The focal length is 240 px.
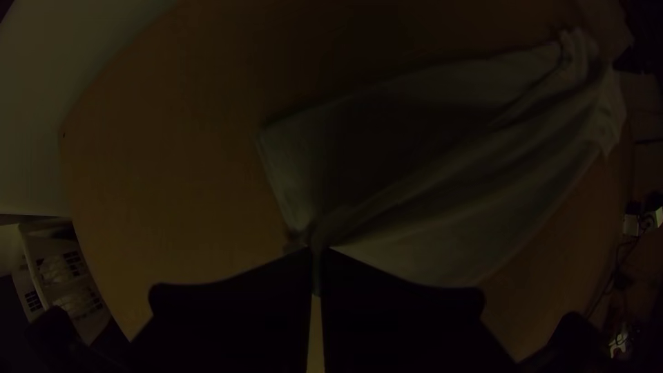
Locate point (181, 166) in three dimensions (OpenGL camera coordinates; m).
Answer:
(-0.114, 0.020, -0.180)

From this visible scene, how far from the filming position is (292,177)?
0.525 feet

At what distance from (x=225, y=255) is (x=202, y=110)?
0.12 metres

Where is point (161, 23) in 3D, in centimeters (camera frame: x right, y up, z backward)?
(-17.8, 19.0, -17.9)

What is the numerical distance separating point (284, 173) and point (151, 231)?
0.470 feet

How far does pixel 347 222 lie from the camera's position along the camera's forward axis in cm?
15.4

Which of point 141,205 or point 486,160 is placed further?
point 141,205

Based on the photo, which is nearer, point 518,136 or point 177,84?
point 518,136

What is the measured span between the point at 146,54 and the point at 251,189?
0.661 feet

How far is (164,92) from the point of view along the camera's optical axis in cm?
18.0

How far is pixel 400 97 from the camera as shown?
0.16m

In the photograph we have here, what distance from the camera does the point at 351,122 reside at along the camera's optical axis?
0.508ft

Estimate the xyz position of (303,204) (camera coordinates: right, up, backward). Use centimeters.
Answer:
(-0.9, -1.0, -15.9)

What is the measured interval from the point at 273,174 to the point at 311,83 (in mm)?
77

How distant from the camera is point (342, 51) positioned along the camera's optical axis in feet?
0.57

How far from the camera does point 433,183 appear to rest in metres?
0.15

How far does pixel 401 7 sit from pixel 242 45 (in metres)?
0.15

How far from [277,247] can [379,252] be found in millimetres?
76

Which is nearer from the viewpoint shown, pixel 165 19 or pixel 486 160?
pixel 486 160

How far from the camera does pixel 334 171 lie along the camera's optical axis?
15.6 cm

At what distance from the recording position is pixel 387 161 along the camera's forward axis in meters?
0.15
